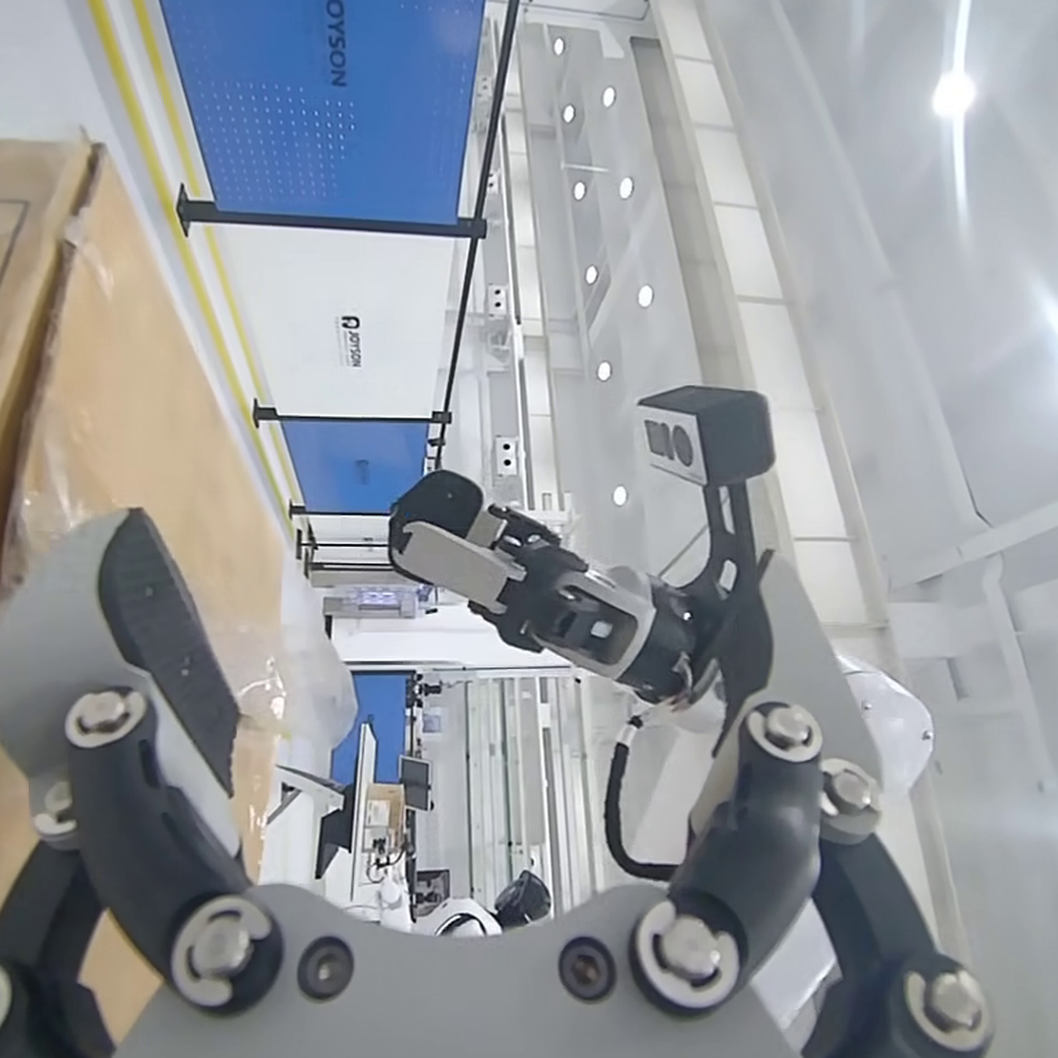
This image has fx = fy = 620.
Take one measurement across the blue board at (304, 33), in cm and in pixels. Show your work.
True size ≈ 91.7 cm
Endpoints: (169, 33), (479, 33)
Size in the image = 479 − 169 = 310 px
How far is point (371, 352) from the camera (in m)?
3.14
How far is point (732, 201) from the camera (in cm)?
762.2
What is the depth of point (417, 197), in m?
2.31
